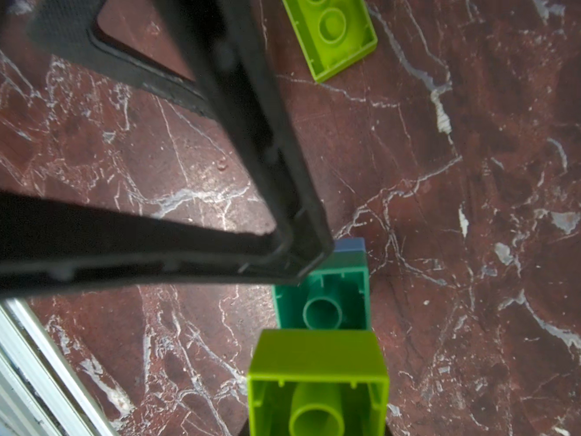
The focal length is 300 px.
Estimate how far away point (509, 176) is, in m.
0.151
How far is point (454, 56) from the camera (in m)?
0.141
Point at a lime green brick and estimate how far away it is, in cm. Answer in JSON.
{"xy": [318, 382], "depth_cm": 7.0}
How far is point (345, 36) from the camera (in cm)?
13.8
